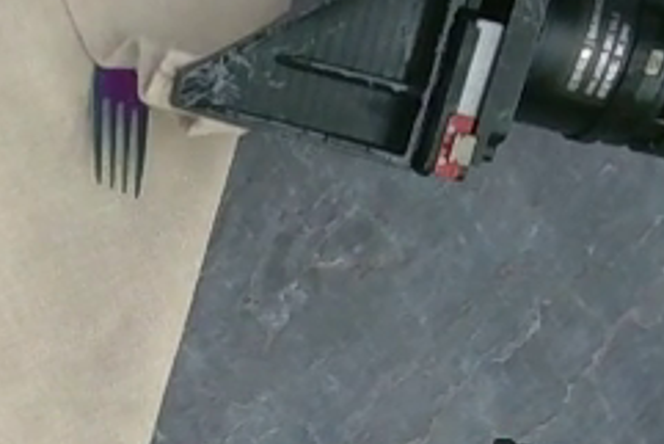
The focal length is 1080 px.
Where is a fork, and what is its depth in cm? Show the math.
Position in the image: (119, 111)
Edges: (119, 70), (119, 188)
Span in the image = 188 - 70 = 118 px
True span ≈ 4.3 cm
Distance from the camera = focal length × true span / span in the image = 1080 × 4.3 / 118 = 39.4 cm
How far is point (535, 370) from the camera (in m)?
0.50
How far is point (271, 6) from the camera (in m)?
0.44
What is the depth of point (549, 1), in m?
0.32
